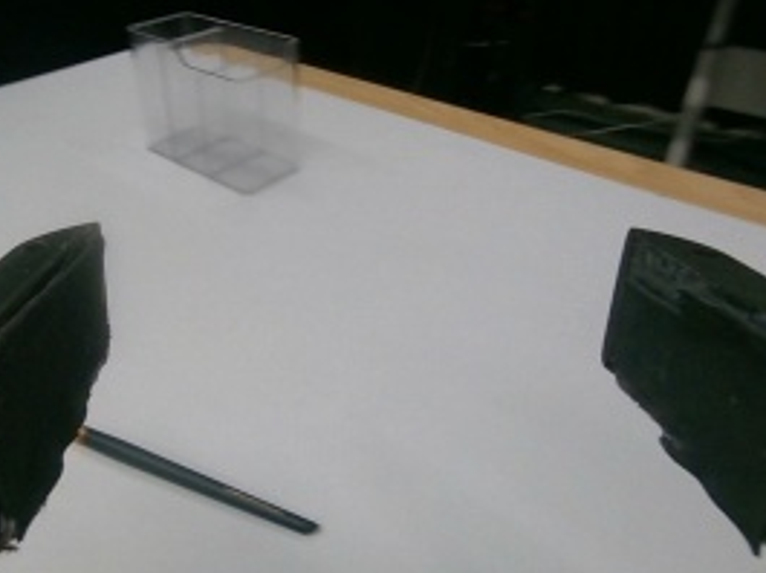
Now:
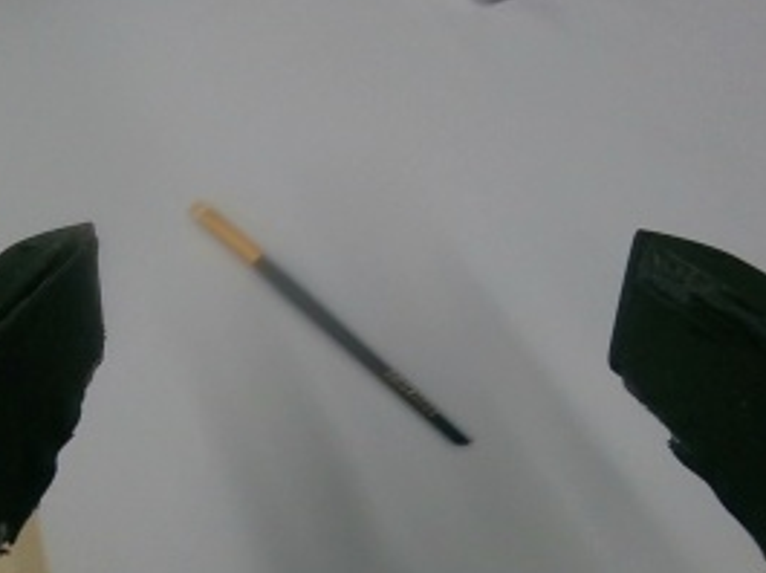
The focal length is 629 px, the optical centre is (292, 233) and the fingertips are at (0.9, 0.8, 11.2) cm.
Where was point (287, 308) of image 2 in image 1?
[119, 468]
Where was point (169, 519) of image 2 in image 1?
out of view
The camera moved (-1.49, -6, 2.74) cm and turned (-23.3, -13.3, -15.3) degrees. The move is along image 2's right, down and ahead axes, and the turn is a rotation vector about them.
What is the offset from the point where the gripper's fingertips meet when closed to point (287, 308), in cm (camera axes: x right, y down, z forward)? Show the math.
Same point in image 1: (119, 468)
Lens distortion: small
Corrected for the turn = (119, 468) rotated by (23.3, 13.3, 15.3) degrees = (256, 170)
Shift in y = 170 − 308 = -138 px
Pixels from centre = 170 − 233 = -63 px
Depth = (focal length × move down − pixels from centre × move ahead) / shift = (629 × (-6) − (-63) × 2.74) / (-138) = (-3774 − (-172.62)) / (-138) = -3601.38 / (-138) = 26.1 cm
Right of the camera = (x − centre x) × depth / focal length = (287 − 292) × 26.1 / 629 = -0.2 cm
Down from the camera = (y − centre y) × depth / focal length = (308 − 233) × 26.1 / 629 = 3.1 cm
Offset = (right, down, depth) − fingertips = (-0.2, 3.1, 26.1) − (0.9, 0.8, 11.2) = (-1.1, 2.3, 14.9) cm
Between the fingers? no
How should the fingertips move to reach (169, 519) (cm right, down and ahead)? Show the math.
Same point in image 1: out of view, so can't triangulate
Estimated depth ≈ 21.4 cm
Right of the camera = (x − centre x) × depth / focal length = (169 − 292) × 21.4 / 629 = -4.2 cm
Down from the camera = (y − centre y) × depth / focal length = (519 − 233) × 21.4 / 629 = 9.7 cm
Offset = (right, down, depth) − fingertips = (-4.2, 9.7, 21.4) − (0.9, 0.8, 11.2) = (-5.1, 8.9, 10.2) cm
Between the fingers? no
